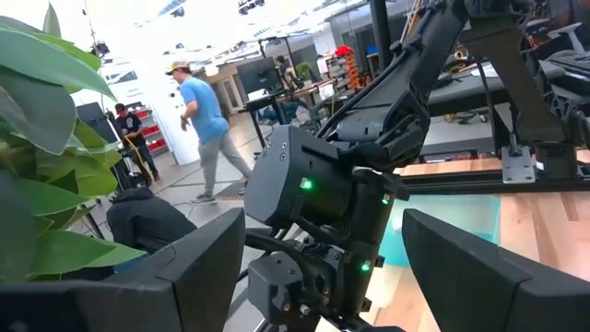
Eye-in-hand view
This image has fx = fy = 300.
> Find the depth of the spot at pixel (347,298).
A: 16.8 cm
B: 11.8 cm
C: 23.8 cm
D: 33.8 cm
C
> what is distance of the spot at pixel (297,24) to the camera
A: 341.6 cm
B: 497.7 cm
B
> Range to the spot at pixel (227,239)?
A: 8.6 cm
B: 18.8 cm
A
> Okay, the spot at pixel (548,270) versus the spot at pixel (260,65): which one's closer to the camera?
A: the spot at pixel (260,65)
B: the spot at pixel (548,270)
B
